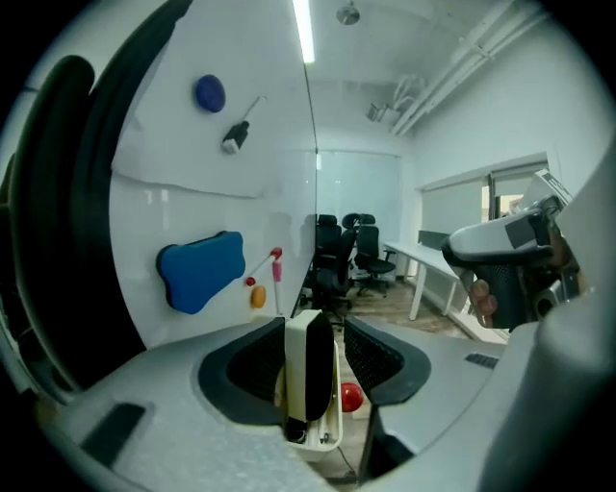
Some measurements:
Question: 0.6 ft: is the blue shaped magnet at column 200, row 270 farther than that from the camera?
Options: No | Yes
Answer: No

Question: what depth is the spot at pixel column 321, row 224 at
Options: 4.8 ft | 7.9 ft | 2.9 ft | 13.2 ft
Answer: 7.9 ft

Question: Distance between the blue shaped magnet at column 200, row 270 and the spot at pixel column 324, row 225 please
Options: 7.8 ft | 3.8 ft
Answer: 7.8 ft

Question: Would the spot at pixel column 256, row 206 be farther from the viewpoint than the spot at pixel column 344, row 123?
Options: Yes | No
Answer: No

